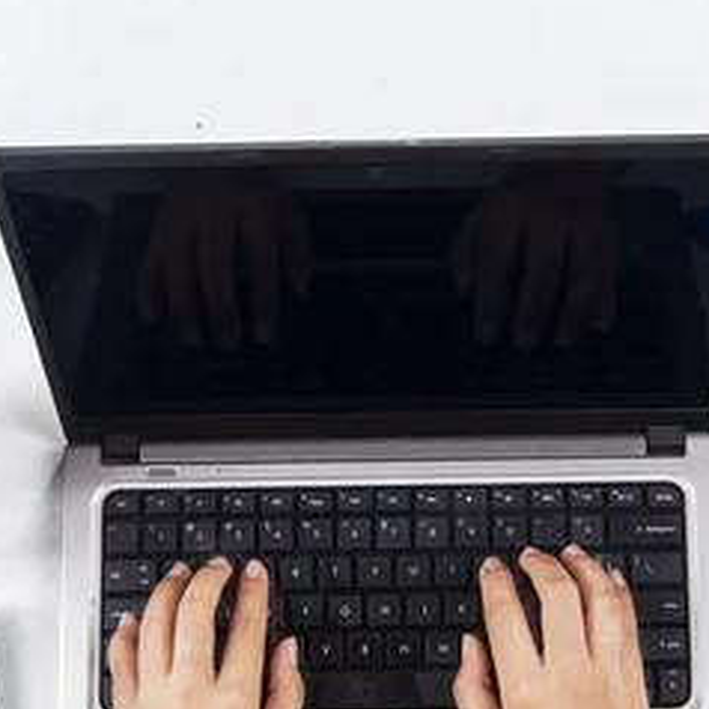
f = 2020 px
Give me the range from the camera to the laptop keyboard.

95.6 cm.

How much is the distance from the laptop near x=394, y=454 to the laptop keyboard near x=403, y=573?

6.1 cm.

